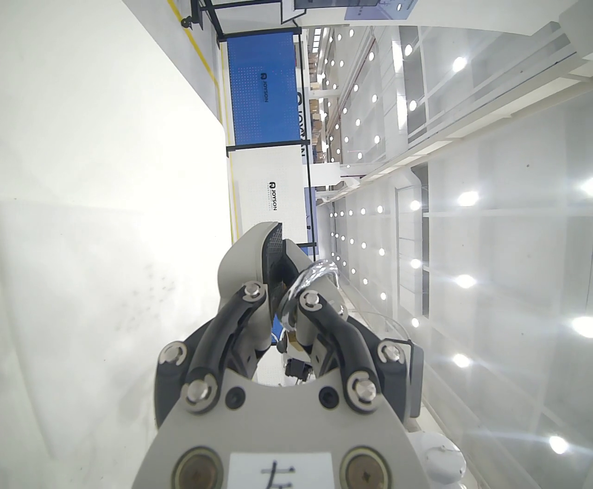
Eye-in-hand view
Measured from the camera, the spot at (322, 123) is 32.7 feet away.
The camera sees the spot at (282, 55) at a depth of 9.4 feet.
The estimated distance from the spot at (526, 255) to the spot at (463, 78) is 15.4 feet.
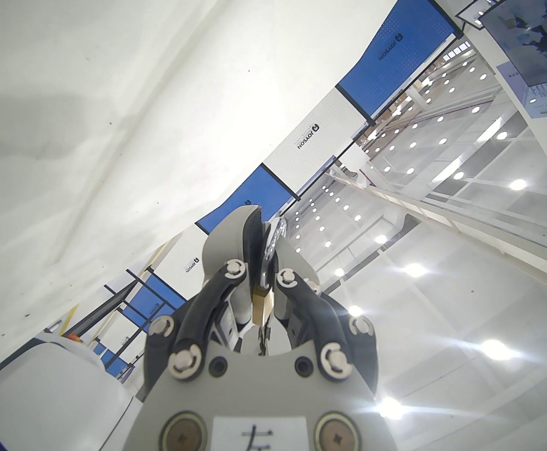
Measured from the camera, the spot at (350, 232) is 35.6 feet away.
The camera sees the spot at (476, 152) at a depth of 26.2 feet.
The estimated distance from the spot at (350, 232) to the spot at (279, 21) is 38.3 feet.
